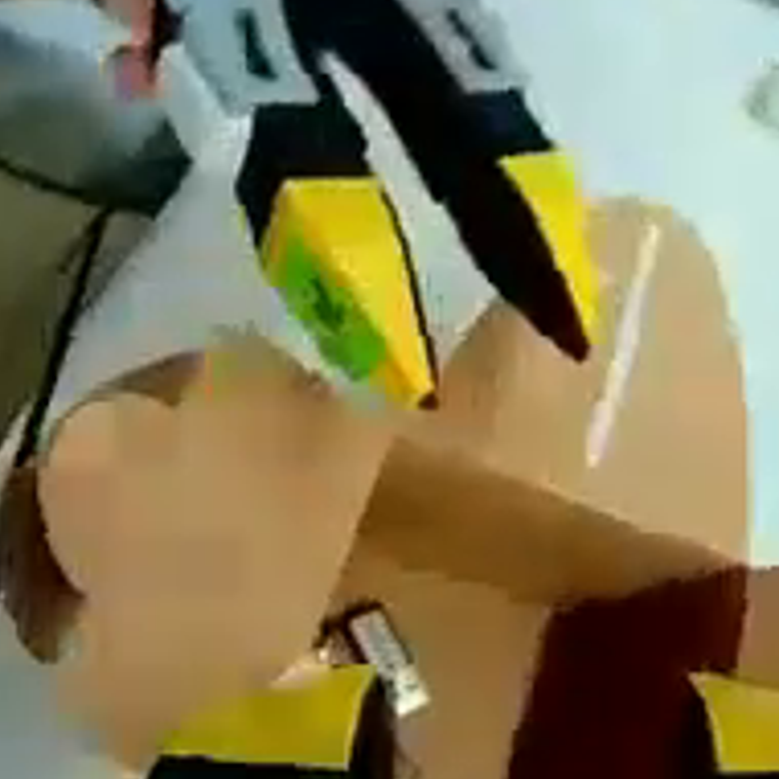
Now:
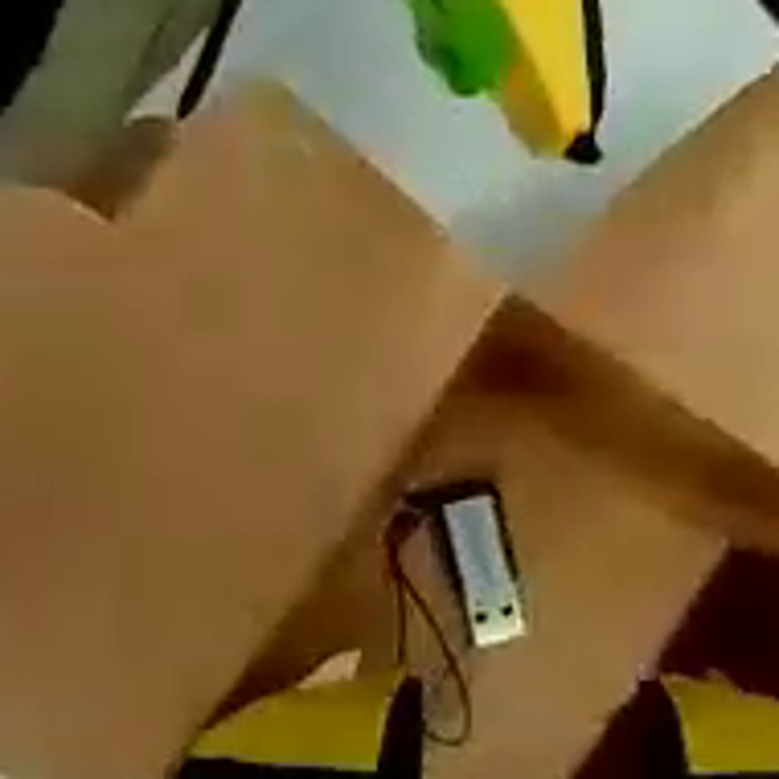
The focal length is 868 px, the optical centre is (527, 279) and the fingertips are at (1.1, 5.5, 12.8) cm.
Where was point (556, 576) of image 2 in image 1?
[437, 651]
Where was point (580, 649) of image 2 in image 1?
[472, 712]
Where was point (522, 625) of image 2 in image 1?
[424, 696]
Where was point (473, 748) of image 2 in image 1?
out of view
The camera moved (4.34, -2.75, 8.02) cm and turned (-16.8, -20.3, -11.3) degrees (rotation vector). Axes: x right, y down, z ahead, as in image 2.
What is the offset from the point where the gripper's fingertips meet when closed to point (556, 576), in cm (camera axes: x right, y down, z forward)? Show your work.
Same point in image 1: (437, 651)
Lens distortion: too large to triangulate
Estimated depth ≈ 18.6 cm
Right of the camera ≈ 0.6 cm
Down from the camera ≈ 6.6 cm
From the fingertips = (right, down, depth) - fingertips = (0.6, 6.6, 18.6) - (1.1, 5.5, 12.8) = (-0.5, 1.1, 5.8) cm
Would closing now pinch that exact spot? no
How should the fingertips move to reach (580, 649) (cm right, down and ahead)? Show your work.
Same point in image 1: (472, 712)
Lens distortion: large, but it has little effect on this depth
Without the rotation = (472, 712) rotated by (16.8, 20.3, 11.3) degrees = (722, 446)
Disparity in y = 446 - 649 = -203 px
Pixels from centre = 446 - 279 = 167 px
Depth = (focal length × move down - pixels from centre × move ahead) / disparity = (868 × (-2.75) - 167 × 8.02) / (-203) = (-2387 - 1339.34) / (-203) = -3726.34 / (-203) = 18.4 cm
Right of the camera ≈ 1.2 cm
Down from the camera ≈ 8.4 cm
From the fingertips = (right, down, depth) - fingertips = (1.2, 8.4, 18.4) - (1.1, 5.5, 12.8) = (0.1, 2.9, 5.6) cm
Would closing now pinch that exact spot? no
